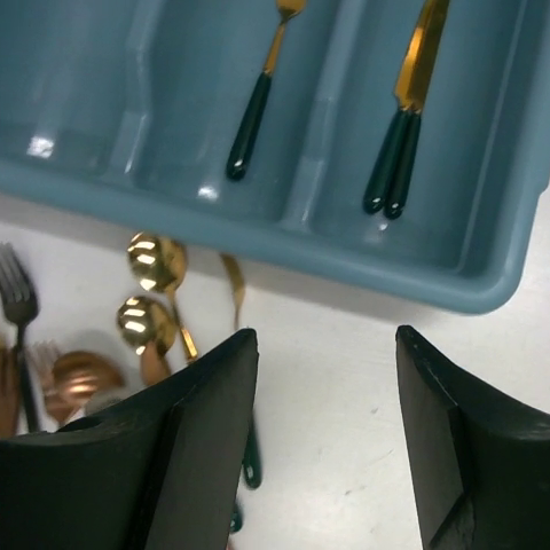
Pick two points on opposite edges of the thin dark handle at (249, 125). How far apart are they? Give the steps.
Actual span ≈ 8.4 cm
Opposite edges: (233, 179), (265, 74)
Span in pixels = √((265 − 233)² + (179 − 74)²) = 110 px
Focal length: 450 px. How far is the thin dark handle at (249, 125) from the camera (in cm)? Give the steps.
Distance = focal length × actual span ÷ span in pixels = 450 × 8.4 ÷ 110 = 34.4 cm
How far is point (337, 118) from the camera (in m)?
0.286
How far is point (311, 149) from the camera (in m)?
0.293
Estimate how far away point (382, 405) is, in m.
0.341
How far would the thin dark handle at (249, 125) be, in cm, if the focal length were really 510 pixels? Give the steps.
Distance = focal length × actual span ÷ span in pixels = 510 × 8.4 ÷ 110 = 38.9 cm
